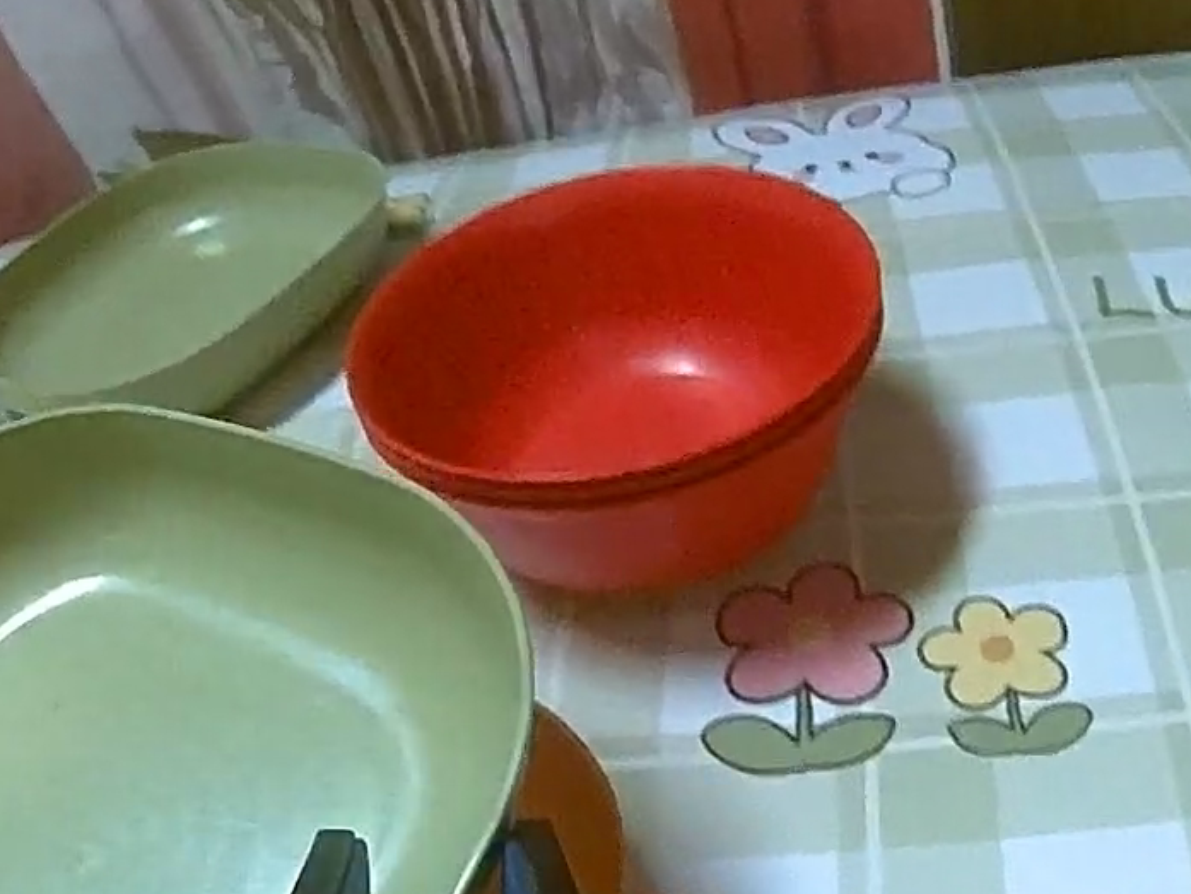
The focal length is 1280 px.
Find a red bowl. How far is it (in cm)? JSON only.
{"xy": [633, 330], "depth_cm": 31.9}
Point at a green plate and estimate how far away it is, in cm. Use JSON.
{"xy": [91, 677], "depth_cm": 20.3}
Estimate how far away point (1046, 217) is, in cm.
34.4
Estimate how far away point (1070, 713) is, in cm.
22.7
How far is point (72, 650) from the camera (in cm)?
20.7
